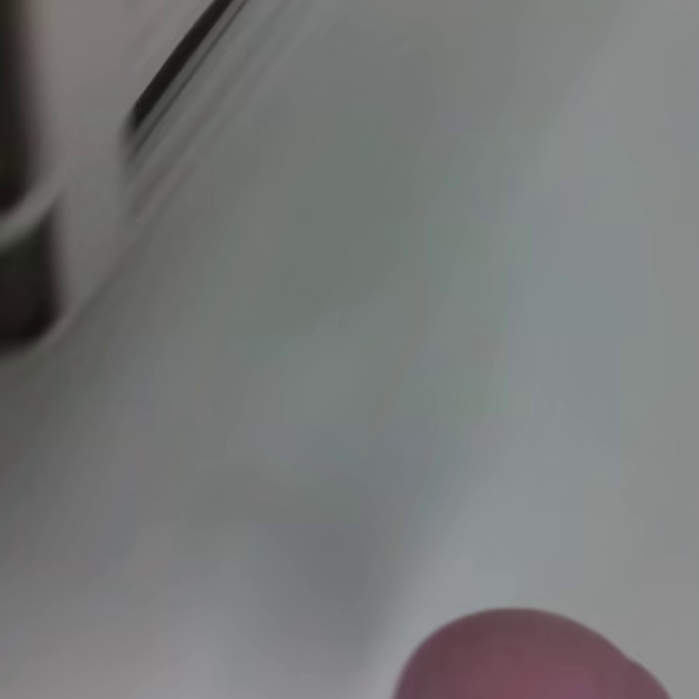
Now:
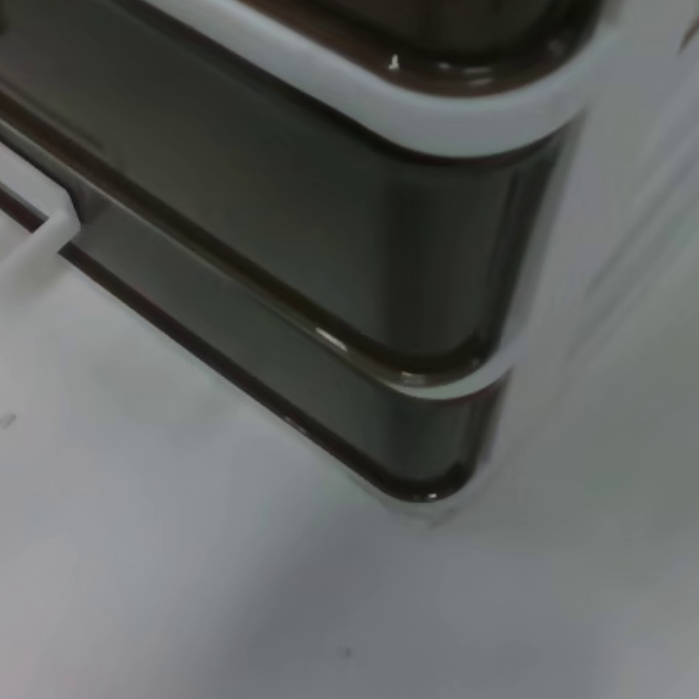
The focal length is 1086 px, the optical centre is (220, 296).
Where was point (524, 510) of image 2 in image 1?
[102, 352]
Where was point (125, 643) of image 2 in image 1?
out of view
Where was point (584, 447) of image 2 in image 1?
[151, 293]
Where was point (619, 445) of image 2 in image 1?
[180, 289]
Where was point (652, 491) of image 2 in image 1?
[208, 325]
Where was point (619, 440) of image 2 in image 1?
[180, 284]
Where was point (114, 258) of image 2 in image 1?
out of view
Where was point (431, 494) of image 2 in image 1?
[15, 346]
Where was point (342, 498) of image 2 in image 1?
out of view
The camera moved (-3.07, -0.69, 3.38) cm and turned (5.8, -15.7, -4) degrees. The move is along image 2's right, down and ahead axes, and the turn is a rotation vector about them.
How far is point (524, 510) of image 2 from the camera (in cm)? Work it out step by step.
Same point in image 1: (102, 352)
Lens distortion: small
Without the rotation = (102, 352) rotated by (-5.8, 15.7, 4) degrees = (394, 467)
Shift in x = 394 - 524 = -130 px
Pixels from centre = 394 - 220 = 174 px
Depth = (focal length · move right - pixels from centre · move ahead) / shift = (1086 · (-3.07) - 174 · 3.38) / (-130) = (-3334.02 - 588.12) / (-130) = -3922.14 / (-130) = 30.2 cm
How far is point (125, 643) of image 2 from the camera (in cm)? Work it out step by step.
Same point in image 1: out of view, so can't triangulate
Depth ≈ 30.4 cm
